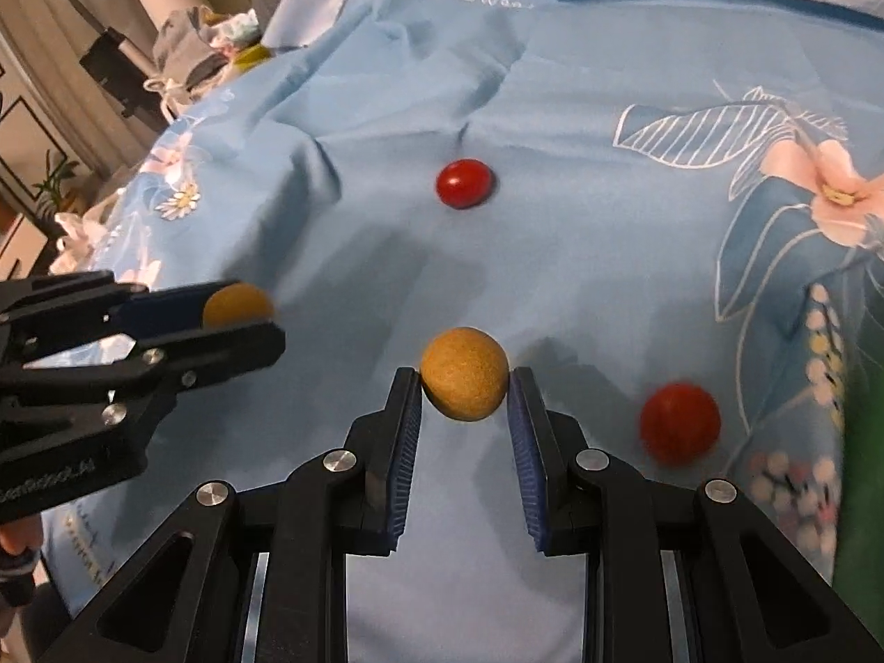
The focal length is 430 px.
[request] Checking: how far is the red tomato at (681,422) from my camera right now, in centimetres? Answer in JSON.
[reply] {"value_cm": 11.9}
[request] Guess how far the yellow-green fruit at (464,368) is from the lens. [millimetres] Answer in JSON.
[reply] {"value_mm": 112}
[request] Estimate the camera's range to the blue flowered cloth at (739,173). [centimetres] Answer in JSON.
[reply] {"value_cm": 17.5}
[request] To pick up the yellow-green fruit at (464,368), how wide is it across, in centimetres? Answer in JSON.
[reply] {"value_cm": 2.4}
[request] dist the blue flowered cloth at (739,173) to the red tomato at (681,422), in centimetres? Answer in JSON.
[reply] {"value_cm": 12.8}
